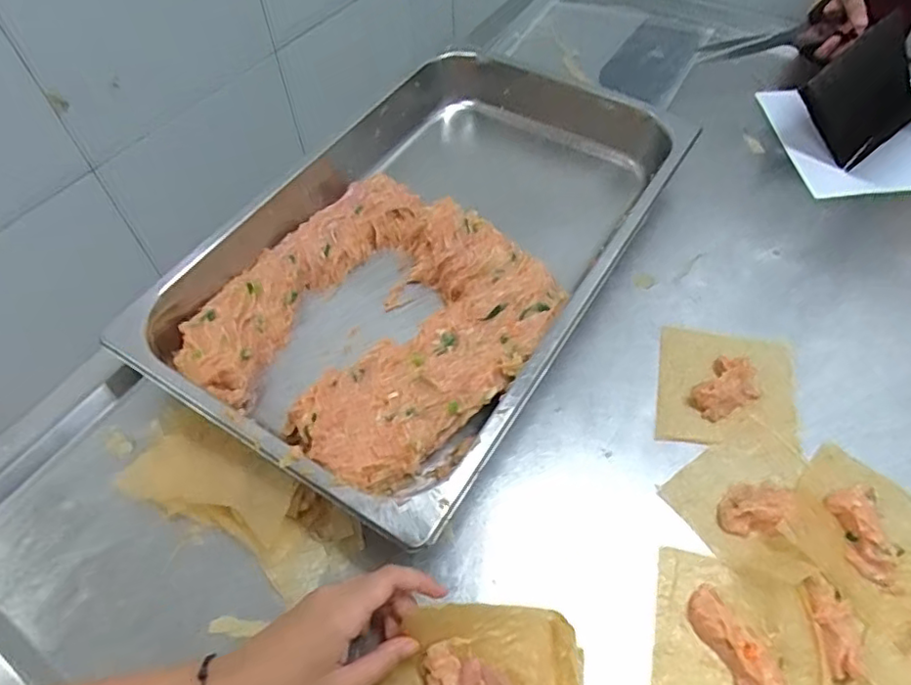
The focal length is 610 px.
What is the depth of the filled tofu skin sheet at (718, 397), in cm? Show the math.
Endpoints: (657, 389), (794, 389)
Actual span ~ 11.9 cm
Apparent span = 794 - 657 = 137 px
Distance = focal length * actual span / apparent span = 610 * 11.9 / 137 = 53.0 cm
